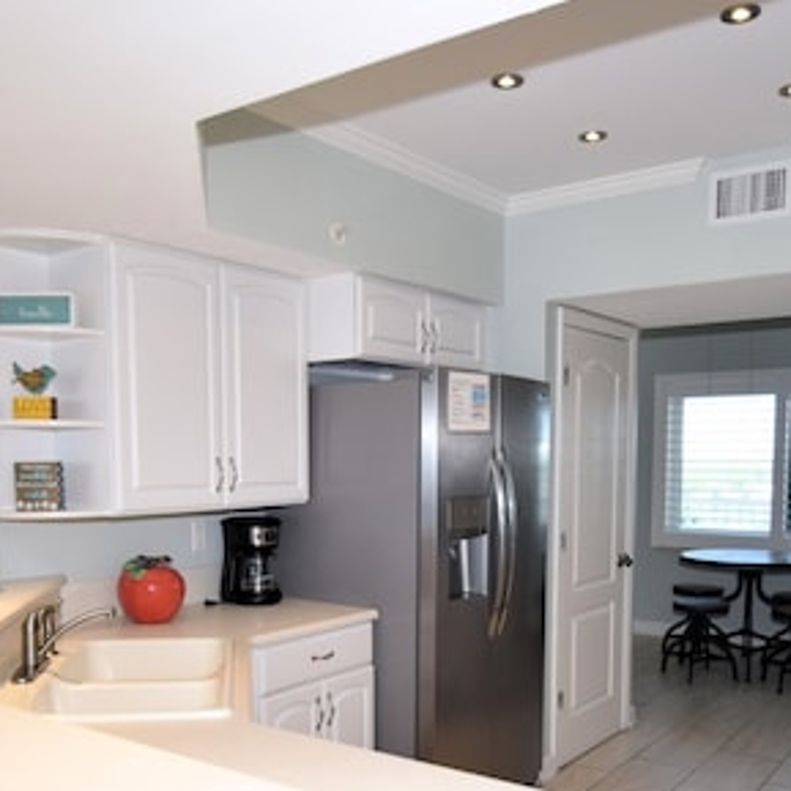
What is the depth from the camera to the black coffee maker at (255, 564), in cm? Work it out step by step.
Edges: (251, 513), (251, 605)
Actual size parallel to the image plane ≈ 35.9 cm
Apparent size = 605 - 513 = 92 px
Focal length ≈ 850 px
Distance = focal length * actual size / apparent size = 850 * 35.9 / 92 = 331.7 cm
